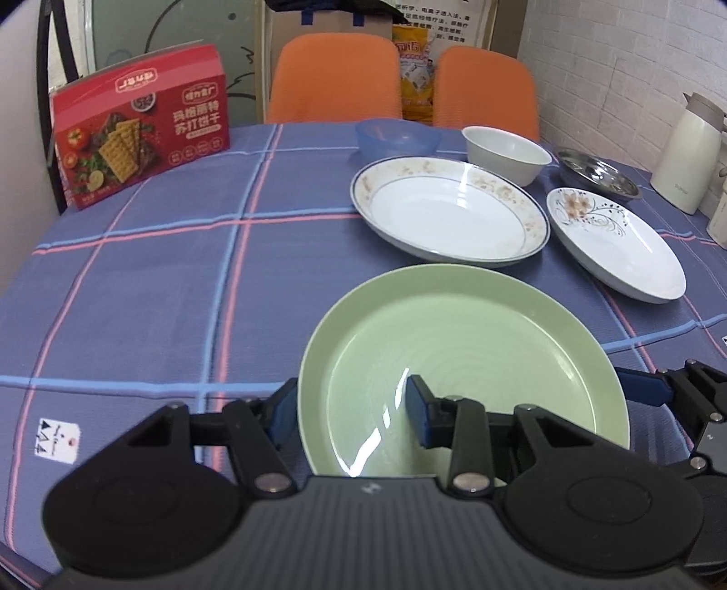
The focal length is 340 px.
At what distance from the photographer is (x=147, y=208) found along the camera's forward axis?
0.28 meters

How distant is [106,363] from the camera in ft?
0.54

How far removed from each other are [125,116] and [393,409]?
0.41 meters

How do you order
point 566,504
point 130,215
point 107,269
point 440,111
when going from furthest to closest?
1. point 440,111
2. point 130,215
3. point 107,269
4. point 566,504

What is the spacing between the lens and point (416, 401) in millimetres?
137

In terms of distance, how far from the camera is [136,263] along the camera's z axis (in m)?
0.23

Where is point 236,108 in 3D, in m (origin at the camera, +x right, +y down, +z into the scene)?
(-0.600, -0.832, 1.192)

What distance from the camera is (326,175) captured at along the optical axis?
341mm

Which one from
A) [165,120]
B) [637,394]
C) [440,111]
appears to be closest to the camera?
[637,394]

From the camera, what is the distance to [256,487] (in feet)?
0.19

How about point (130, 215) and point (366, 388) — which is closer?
point (366, 388)

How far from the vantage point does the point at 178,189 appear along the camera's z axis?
31.1cm

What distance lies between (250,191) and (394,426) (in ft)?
0.88

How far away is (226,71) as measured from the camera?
41.72 inches

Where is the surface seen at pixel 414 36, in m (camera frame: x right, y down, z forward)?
(0.147, -1.016, 0.992)

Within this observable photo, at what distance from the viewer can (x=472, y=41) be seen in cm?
106.2

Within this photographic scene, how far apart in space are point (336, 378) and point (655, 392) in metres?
0.19

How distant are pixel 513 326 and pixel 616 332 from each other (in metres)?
0.11

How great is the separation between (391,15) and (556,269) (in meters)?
1.12

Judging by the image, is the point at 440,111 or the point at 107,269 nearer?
the point at 107,269

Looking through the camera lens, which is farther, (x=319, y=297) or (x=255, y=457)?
(x=319, y=297)

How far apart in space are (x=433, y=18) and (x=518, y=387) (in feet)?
4.68

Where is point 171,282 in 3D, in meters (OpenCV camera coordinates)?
(-0.151, -0.015, 0.218)
